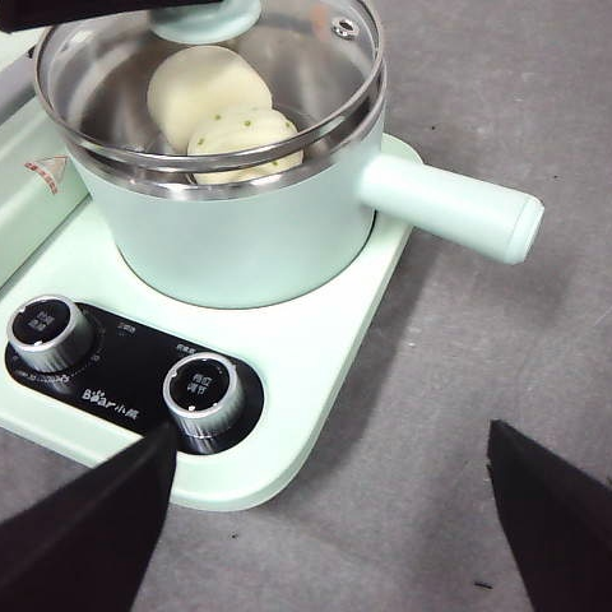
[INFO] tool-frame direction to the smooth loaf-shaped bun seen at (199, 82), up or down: up
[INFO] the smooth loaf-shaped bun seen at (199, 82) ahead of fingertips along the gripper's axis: 22 cm
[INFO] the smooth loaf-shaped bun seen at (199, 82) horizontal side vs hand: left
